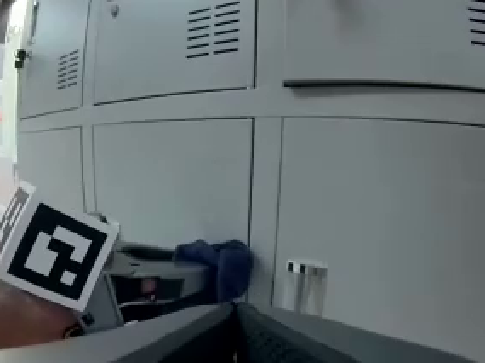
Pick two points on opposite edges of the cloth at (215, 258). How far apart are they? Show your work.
Real size: about 7.4 cm
Edge pixels: (197, 240), (245, 288)
Size in the image = sqrt((245 - 197)^2 + (288 - 240)^2) = 68 px
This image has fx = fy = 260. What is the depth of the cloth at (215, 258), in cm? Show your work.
Distance from the camera = focal length * real size / size in the image = 260 * 7.4 / 68 = 28.3 cm
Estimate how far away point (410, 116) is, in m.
0.201
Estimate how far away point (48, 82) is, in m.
0.412
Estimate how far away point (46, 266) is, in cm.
14.0
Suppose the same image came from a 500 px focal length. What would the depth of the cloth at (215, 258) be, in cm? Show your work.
Distance from the camera = focal length * real size / size in the image = 500 * 7.4 / 68 = 54.4 cm
